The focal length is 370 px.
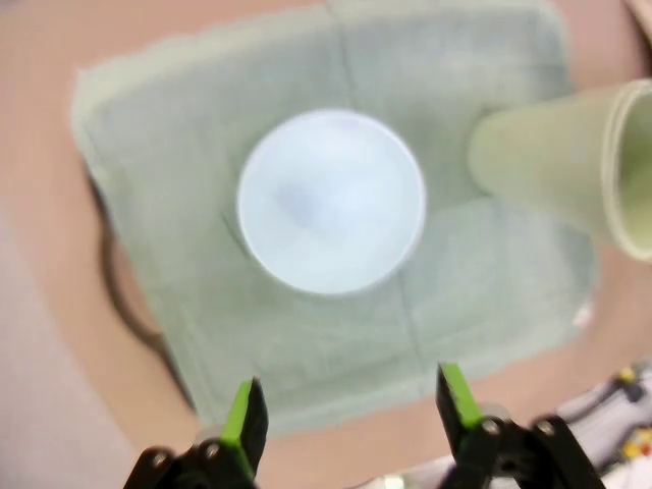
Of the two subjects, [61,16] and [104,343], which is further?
[104,343]

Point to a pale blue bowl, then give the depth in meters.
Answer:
(331,201), 0.245 meters

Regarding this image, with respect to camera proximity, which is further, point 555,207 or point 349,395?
point 349,395

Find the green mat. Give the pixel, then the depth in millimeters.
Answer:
(458, 295), 294 millimeters

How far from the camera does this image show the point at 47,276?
0.252 meters

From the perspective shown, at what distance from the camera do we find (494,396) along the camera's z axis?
13.17 inches

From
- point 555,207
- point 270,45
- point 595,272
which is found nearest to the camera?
point 555,207

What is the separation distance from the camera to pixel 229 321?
28.7 centimetres

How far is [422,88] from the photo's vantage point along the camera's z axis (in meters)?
0.255

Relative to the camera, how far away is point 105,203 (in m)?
0.244

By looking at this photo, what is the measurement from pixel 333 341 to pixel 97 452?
0.953 ft

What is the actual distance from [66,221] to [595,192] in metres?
0.338

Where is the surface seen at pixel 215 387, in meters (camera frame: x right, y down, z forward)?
(-0.090, 0.117, 0.298)

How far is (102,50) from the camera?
21.2 centimetres

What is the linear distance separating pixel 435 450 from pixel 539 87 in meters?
0.394

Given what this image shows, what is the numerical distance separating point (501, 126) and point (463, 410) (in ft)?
0.619

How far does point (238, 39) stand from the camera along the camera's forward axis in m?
0.226

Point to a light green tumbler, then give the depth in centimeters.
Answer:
(565, 174), 14.4 centimeters

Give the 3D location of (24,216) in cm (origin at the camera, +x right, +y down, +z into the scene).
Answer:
(-24.1, -2.9, 23.4)

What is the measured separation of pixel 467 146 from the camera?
267mm
